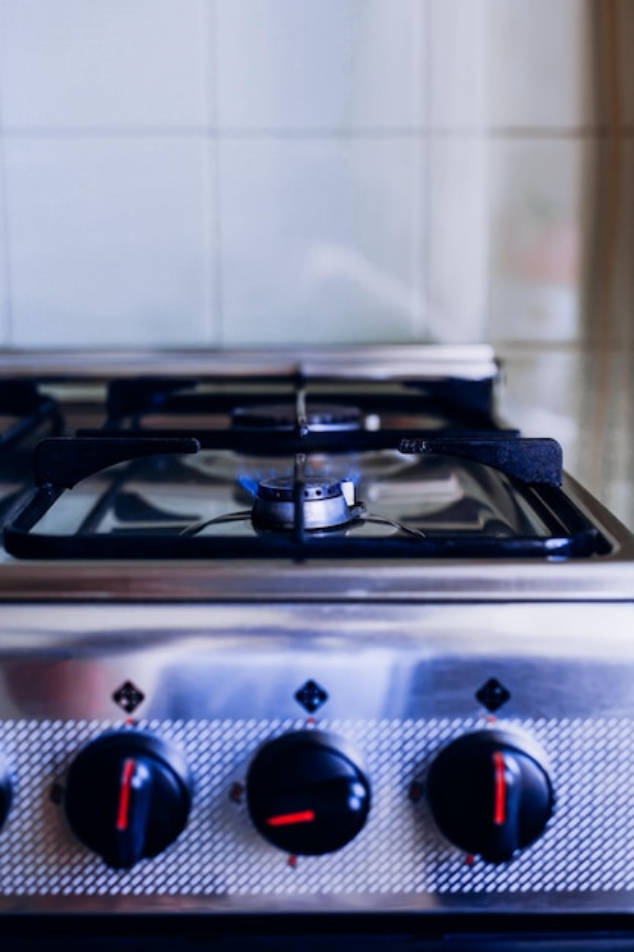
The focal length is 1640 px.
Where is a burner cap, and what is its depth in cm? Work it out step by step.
Location: (289, 417)
Edge pixels: (231, 417), (362, 418)
Size in pixels = sqrt((362 - 231)^2 + (418 - 417)^2) = 131 px
Real size: about 7.0 cm
Distance = focal length * real size / size in pixels = 1640 * 7.0 / 131 = 87.6 cm
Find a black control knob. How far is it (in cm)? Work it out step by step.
Location: (128, 796)
Edge pixels: (113, 866), (142, 732)
Size in pixels = sqrt((142 - 113)^2 + (866 - 732)^2) = 137 px
Real size: about 5.1 cm
Distance = focal length * real size / size in pixels = 1640 * 5.1 / 137 = 61.1 cm
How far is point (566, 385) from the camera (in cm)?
106.5
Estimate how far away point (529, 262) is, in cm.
105.1
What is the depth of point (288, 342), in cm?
104.5
